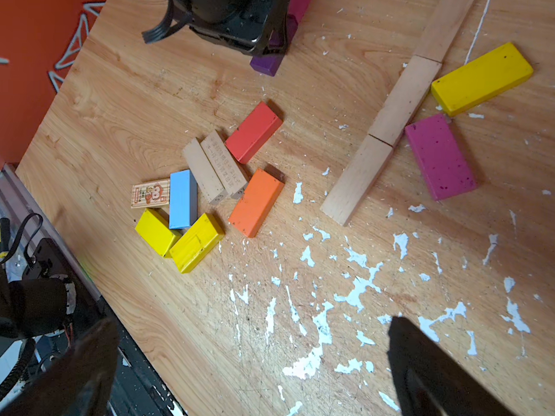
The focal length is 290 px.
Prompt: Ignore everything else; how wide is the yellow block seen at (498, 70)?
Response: 3.1 cm

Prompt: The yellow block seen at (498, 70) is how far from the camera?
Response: 22.6 cm

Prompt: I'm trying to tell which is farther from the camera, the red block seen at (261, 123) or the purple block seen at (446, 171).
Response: the red block

